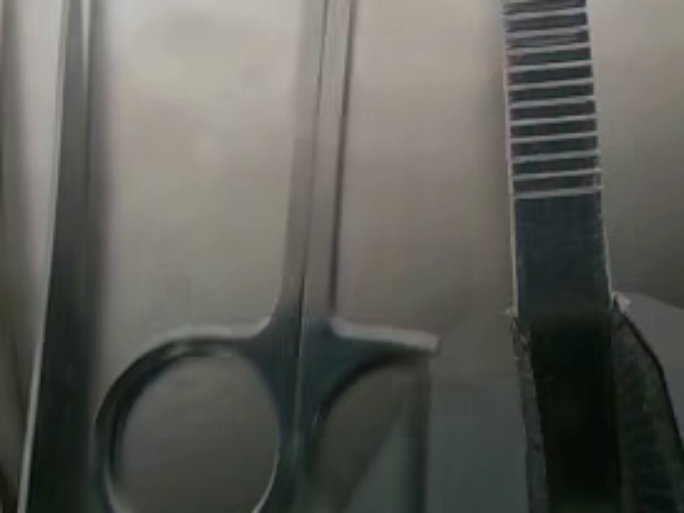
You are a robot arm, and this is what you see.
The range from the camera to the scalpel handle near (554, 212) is 9.8 centimeters.
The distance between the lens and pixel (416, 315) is 13.0 centimeters.
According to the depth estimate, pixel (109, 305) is 13.8 centimeters from the camera.
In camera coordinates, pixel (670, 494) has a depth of 6.8 centimeters.
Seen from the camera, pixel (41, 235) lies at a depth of 14.1 centimeters.
